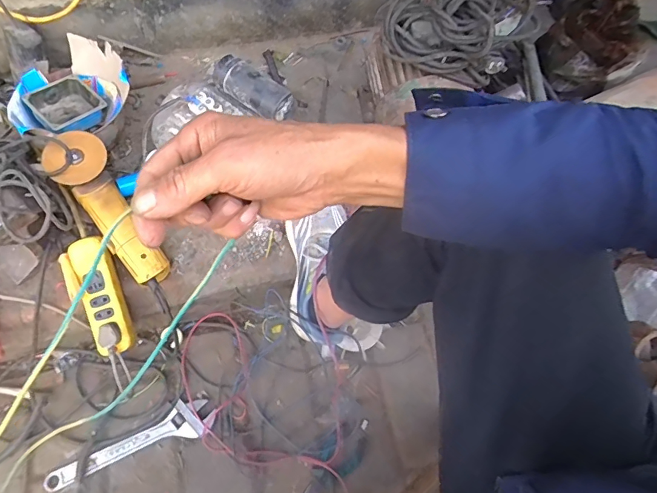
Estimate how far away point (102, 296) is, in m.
0.726
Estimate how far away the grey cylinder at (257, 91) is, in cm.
70.3
